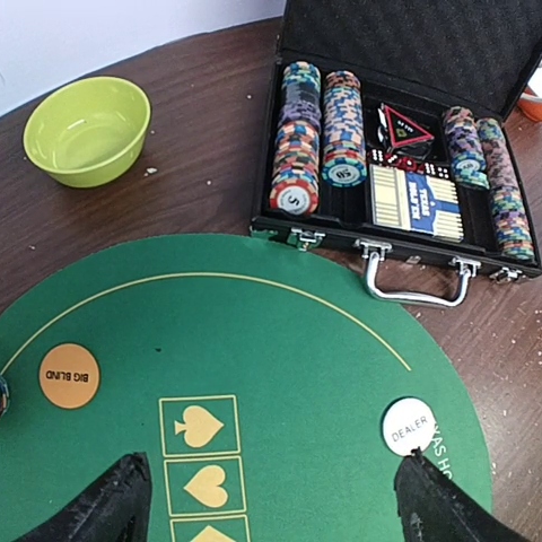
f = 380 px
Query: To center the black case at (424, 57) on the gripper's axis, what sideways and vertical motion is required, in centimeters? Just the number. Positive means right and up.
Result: 16.3, 16.7
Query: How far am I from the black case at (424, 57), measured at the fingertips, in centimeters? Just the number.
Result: 42.8
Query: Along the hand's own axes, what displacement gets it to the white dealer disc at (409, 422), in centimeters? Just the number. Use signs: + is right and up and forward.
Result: 10.8, -13.2, 14.3
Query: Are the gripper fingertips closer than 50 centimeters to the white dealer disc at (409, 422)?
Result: Yes.
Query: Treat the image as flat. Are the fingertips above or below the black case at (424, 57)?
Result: Below.
